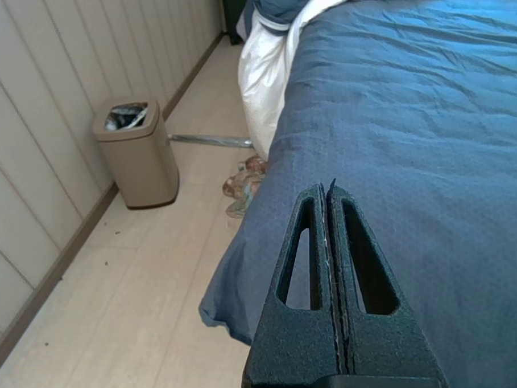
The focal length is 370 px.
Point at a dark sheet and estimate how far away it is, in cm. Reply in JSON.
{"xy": [437, 83], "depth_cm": 53.0}
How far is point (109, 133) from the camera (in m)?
0.967
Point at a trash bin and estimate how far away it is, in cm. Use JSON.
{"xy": [136, 147], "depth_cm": 99.7}
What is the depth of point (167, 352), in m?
0.823
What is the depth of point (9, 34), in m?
0.786
